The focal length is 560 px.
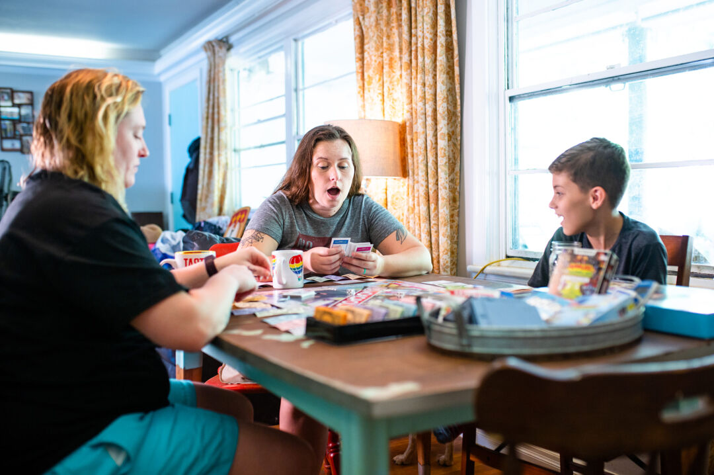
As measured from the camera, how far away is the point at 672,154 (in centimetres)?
219

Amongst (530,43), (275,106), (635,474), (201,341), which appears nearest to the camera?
(201,341)

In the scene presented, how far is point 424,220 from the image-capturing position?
3033mm

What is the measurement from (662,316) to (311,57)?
13.3 feet

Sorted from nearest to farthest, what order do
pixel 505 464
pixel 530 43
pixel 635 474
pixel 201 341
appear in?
1. pixel 505 464
2. pixel 201 341
3. pixel 635 474
4. pixel 530 43

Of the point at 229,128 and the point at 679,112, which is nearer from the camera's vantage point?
the point at 679,112

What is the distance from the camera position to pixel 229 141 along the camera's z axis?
5.70m

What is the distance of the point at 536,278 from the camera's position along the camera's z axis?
1.63 metres

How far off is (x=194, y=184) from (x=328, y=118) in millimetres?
2399

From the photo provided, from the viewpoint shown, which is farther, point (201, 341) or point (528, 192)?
point (528, 192)

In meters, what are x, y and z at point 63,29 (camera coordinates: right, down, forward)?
(-3.25, -2.30, 6.15)

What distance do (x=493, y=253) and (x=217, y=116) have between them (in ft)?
12.0

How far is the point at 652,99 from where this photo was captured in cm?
226

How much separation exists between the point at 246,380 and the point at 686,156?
183 centimetres

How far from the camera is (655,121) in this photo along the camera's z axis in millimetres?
2248

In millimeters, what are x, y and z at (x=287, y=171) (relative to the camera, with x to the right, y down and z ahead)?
(-282, -268, 2266)

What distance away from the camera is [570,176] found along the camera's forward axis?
1.40m

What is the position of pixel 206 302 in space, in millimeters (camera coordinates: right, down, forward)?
(-262, 113, 966)

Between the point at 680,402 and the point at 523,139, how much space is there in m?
2.22

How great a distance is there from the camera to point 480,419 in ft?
2.18

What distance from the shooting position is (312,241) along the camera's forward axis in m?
2.05

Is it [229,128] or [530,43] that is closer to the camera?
[530,43]

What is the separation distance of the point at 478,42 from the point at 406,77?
1.59 ft
